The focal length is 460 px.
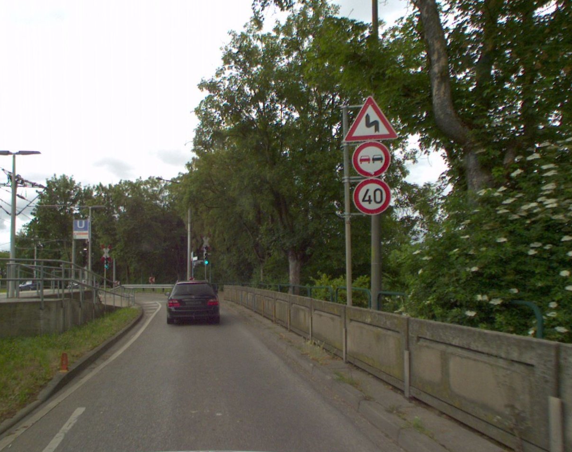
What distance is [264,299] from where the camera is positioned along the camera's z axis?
15.7 meters

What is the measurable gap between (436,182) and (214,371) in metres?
6.89

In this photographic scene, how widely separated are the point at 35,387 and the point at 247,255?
3012 cm

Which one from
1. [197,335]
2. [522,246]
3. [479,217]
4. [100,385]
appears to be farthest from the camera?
[197,335]

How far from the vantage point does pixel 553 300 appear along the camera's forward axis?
26.0 ft

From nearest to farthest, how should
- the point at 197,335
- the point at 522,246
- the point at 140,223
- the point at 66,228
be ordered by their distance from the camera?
the point at 522,246 < the point at 197,335 < the point at 140,223 < the point at 66,228

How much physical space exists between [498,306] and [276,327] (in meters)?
5.56

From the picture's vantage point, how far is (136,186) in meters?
51.1

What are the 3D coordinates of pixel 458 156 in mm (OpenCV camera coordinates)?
(3439, -1366, 10721)

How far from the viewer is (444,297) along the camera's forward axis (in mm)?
9154

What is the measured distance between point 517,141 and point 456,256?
2208 mm

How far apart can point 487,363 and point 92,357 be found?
21.1 ft

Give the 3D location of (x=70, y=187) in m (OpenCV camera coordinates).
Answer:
(-32.07, -5.81, 64.45)

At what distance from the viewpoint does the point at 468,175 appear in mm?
9763

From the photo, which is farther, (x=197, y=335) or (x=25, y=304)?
(x=197, y=335)

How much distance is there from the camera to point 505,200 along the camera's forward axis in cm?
871

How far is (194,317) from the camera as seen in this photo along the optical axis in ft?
45.2

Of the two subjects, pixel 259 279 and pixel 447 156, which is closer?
pixel 447 156

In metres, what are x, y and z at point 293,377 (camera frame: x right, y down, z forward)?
(0.07, 2.26, 6.92)

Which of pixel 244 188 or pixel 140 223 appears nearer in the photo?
pixel 244 188

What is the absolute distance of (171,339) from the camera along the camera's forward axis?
35.9ft

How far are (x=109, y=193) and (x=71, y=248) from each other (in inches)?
1205

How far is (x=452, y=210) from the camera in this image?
9.00 meters
